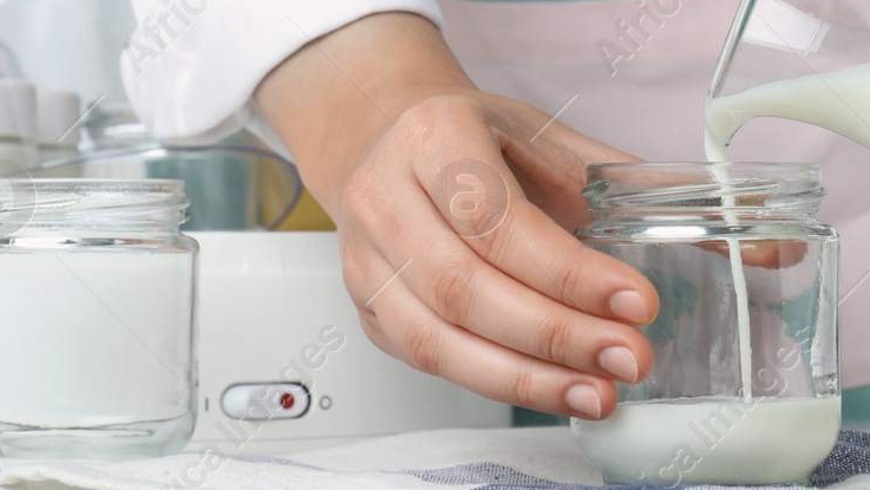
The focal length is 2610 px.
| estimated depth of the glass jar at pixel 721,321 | 74.1 centimetres. |
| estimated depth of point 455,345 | 76.3 centimetres. |
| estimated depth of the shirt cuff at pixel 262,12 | 85.6 centimetres. |
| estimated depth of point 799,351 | 74.7 centimetres. |
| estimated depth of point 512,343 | 74.1 centimetres. |
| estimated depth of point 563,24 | 100.2 centimetres. |
